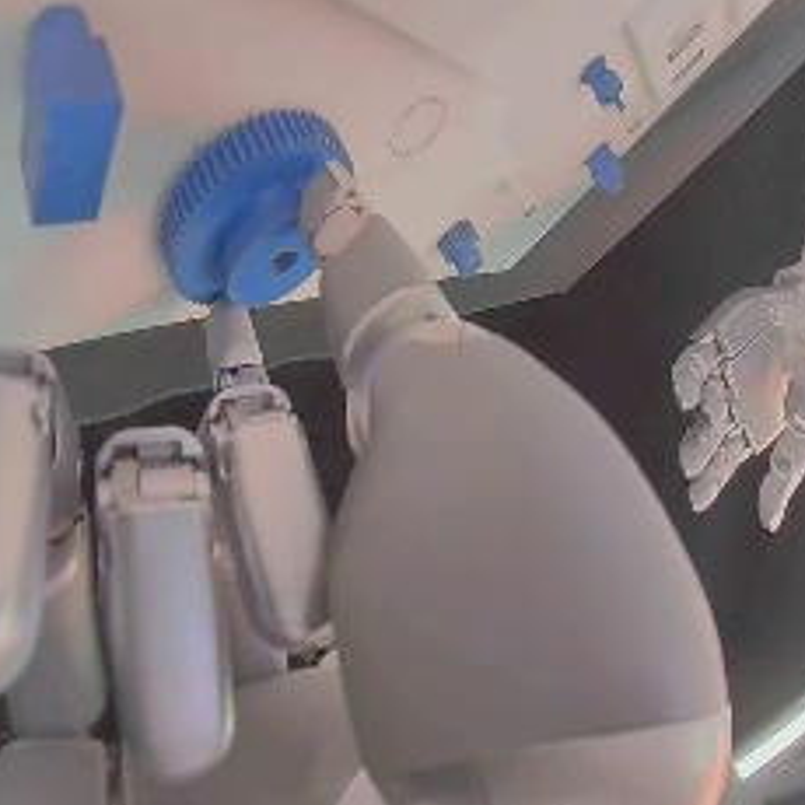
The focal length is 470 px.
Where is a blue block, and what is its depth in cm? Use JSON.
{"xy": [71, 110], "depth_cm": 5.6}
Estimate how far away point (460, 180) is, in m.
0.214
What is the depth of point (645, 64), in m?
0.198
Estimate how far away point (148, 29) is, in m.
0.079
